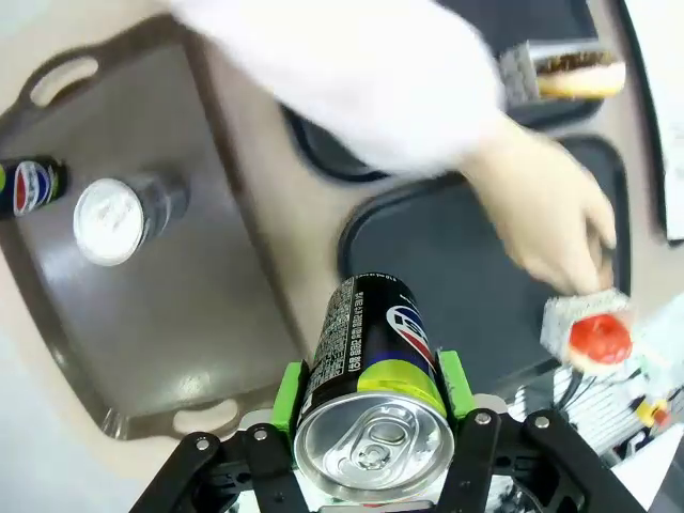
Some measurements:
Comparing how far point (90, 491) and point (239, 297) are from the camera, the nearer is point (239, 297).
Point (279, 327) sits 375 millimeters from the camera.
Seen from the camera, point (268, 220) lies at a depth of 344 millimeters.
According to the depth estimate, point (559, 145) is 342 millimeters from the camera.
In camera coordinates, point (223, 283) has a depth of 355 millimeters.
